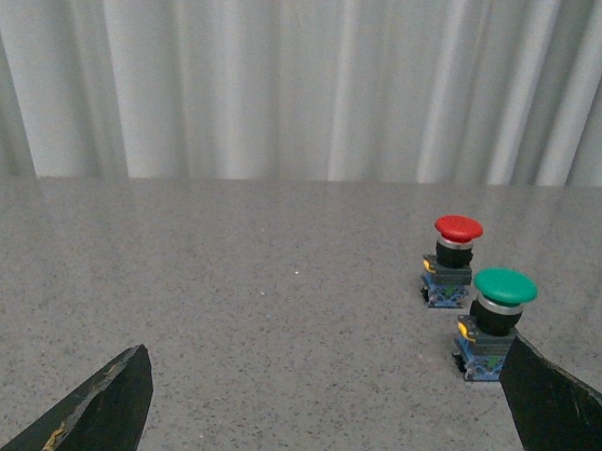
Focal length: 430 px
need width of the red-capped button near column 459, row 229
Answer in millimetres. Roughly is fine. around 36 millimeters
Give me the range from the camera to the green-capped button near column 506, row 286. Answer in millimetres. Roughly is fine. around 272 millimeters
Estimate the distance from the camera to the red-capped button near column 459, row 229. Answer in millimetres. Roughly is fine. around 349 millimeters
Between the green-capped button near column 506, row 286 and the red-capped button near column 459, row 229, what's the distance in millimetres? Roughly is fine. around 88 millimeters
